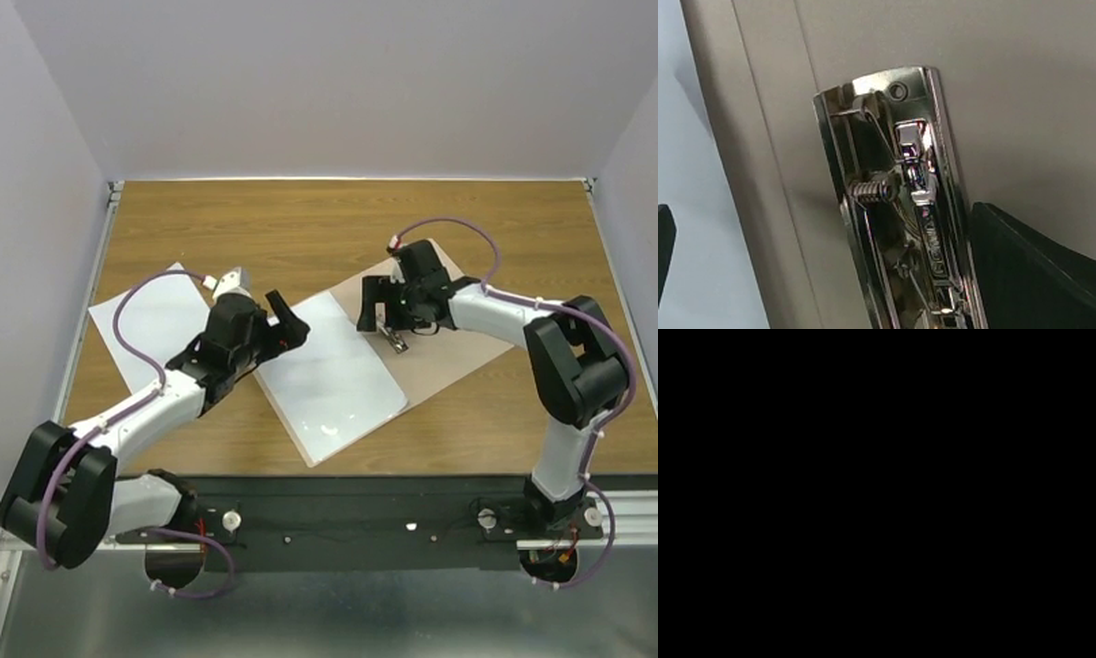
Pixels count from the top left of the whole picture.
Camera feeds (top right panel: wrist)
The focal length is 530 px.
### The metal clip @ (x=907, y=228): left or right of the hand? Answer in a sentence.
To line up with the metal clip @ (x=907, y=228), the gripper must shift right.

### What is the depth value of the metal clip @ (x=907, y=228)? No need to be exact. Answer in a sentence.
In camera coordinates, the metal clip @ (x=907, y=228) has a depth of 15 cm.

